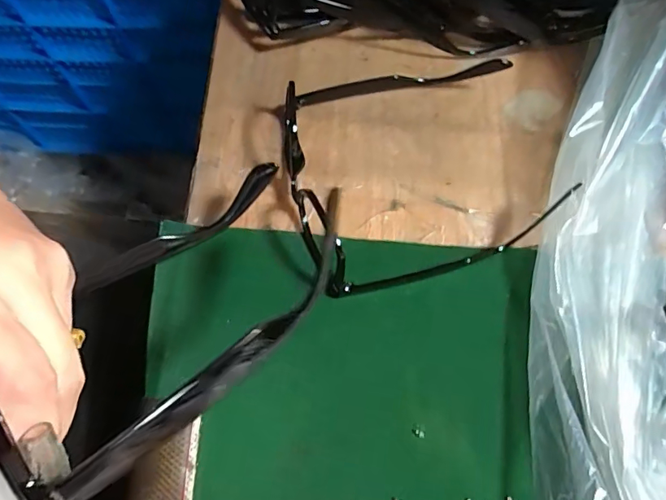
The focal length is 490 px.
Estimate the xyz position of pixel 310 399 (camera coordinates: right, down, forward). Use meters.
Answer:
(-0.013, 0.084, 0.277)

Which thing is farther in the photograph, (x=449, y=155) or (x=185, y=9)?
(x=185, y=9)

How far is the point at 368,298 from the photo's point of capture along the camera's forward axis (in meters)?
0.30

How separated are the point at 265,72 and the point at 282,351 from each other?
20.5 centimetres

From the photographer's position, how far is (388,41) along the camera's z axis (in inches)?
14.63

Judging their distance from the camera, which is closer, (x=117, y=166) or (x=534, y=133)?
(x=534, y=133)

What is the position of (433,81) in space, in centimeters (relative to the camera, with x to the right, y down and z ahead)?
(7.3, -12.1, 35.6)

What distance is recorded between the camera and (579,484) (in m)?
0.23

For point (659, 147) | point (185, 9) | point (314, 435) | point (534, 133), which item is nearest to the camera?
point (314, 435)

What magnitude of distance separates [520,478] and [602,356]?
0.259ft

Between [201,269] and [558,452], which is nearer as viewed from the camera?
[558,452]

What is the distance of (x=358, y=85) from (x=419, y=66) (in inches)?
2.06

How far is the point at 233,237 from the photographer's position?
12.14 inches

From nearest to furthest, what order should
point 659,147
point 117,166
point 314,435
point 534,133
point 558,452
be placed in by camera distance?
point 558,452
point 314,435
point 659,147
point 534,133
point 117,166

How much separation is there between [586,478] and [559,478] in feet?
0.04

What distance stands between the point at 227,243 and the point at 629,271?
23.2 centimetres

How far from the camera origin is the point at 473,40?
1.205 ft

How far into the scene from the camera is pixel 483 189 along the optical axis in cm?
33.4

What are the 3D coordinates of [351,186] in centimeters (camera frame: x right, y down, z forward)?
(1.2, -4.2, 32.5)

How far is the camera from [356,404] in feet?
0.91

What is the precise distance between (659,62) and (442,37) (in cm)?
14.2

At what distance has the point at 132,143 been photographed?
772 mm

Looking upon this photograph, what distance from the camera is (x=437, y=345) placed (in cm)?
28.8
